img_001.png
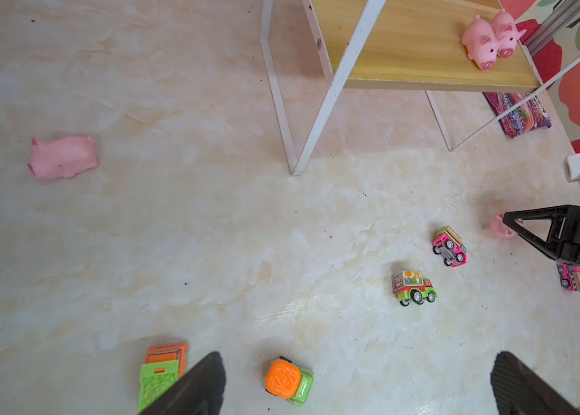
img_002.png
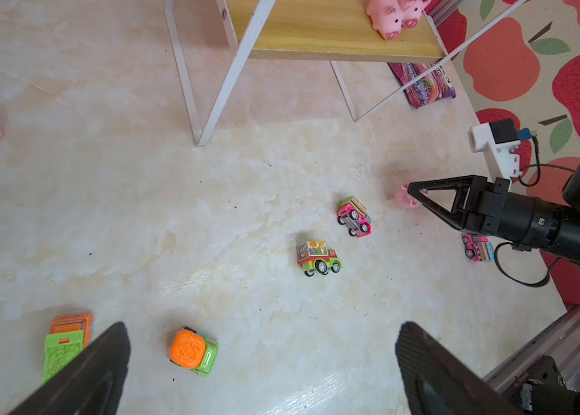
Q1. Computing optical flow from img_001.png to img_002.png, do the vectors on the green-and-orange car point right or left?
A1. Left.

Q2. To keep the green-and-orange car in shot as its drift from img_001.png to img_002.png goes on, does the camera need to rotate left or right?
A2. Left.

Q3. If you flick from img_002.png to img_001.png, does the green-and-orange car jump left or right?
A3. Right.

